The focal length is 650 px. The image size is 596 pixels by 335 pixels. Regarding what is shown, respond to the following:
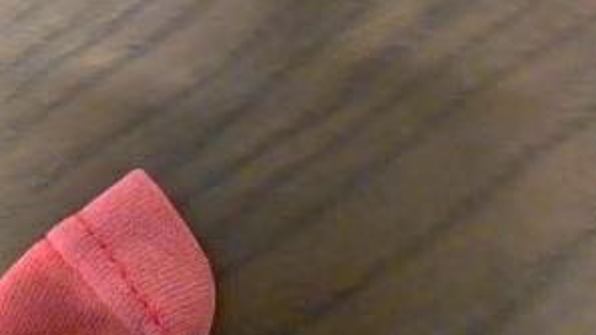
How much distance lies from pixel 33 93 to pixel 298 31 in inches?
1.88

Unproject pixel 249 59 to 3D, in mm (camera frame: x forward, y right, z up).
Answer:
(112, -8, 18)

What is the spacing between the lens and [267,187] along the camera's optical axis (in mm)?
107

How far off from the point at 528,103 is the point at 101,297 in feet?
0.24

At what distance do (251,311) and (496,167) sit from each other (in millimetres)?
44

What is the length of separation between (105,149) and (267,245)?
32 millimetres

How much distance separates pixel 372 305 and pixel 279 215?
1.9cm

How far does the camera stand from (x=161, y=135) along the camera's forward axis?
0.356 ft

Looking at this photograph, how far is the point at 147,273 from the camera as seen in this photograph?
101mm

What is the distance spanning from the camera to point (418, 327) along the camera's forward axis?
102mm

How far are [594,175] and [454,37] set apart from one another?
0.03 meters

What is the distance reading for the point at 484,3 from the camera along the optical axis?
0.11 meters

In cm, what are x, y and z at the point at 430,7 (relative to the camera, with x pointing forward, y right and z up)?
(11.4, 2.1, 2.7)

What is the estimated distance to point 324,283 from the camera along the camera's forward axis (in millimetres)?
103

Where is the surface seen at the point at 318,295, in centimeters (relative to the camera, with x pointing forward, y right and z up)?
(10.3, 0.3, -2.0)

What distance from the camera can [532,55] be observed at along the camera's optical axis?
0.367 feet

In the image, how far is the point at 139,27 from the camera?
113mm

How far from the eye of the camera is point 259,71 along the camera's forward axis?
0.11 metres
